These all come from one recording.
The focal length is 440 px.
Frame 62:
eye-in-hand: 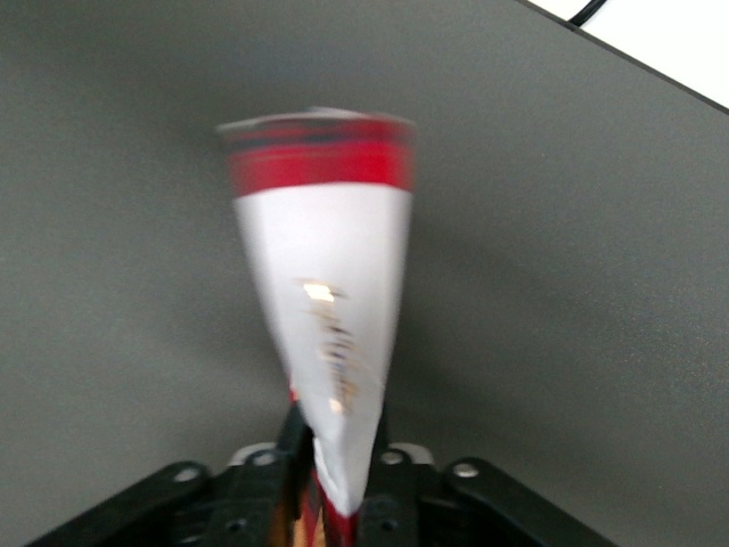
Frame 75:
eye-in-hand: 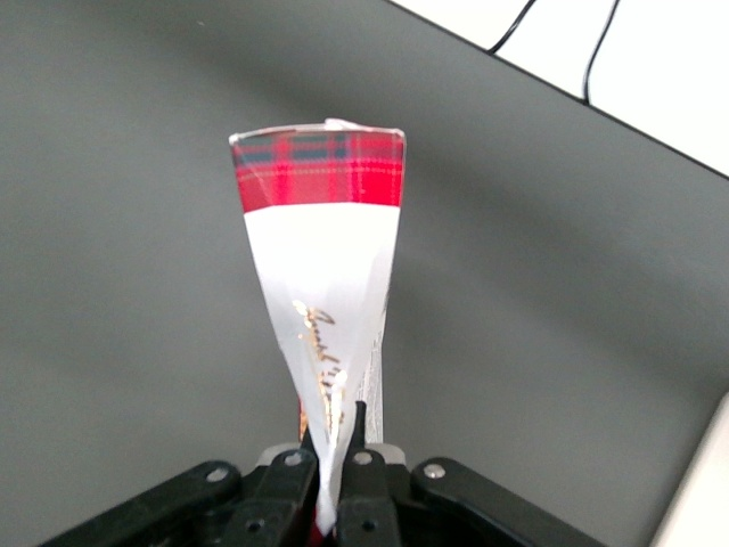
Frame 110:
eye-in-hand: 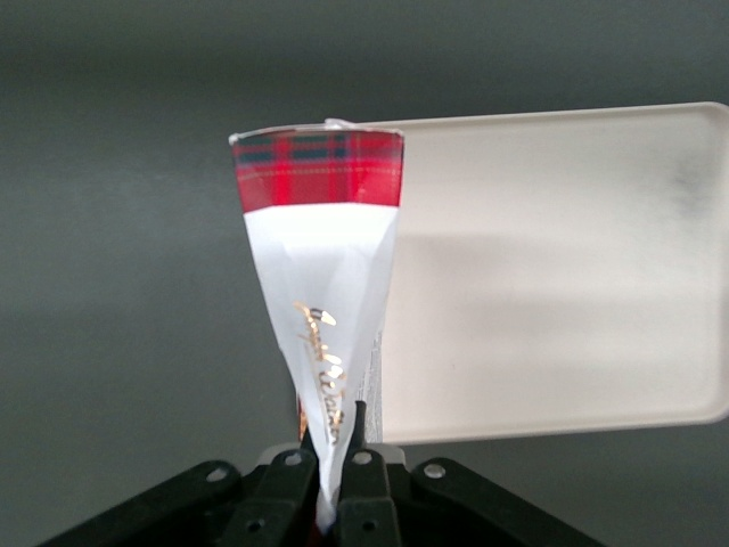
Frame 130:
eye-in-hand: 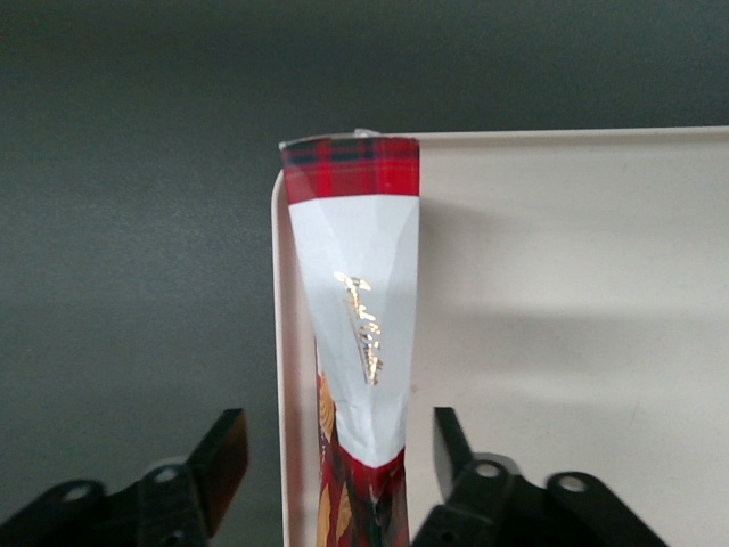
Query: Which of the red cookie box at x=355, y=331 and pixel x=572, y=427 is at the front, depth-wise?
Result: red cookie box at x=355, y=331
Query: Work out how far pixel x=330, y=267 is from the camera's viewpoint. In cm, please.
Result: 12.0
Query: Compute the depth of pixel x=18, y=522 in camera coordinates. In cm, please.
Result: 9.4
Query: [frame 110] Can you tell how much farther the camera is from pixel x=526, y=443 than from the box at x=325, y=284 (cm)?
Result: 27.3
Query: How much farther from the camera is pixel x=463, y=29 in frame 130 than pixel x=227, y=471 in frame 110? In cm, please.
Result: 11.7
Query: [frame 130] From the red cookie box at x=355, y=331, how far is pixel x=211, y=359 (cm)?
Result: 14.1
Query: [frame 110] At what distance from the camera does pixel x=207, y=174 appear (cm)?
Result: 36.1
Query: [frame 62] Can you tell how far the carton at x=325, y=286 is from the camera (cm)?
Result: 14.1
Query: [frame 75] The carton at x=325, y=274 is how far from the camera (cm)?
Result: 11.1
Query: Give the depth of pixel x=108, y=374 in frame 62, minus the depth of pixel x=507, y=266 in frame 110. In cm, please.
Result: -16.4
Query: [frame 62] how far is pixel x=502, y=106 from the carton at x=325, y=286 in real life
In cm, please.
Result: 13.6
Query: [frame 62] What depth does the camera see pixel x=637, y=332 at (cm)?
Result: 21.9
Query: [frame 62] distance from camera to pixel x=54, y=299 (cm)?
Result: 20.1
